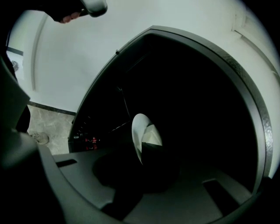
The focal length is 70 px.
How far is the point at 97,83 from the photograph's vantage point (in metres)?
0.154

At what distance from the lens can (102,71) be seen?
13.8cm

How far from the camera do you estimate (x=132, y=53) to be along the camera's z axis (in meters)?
0.114
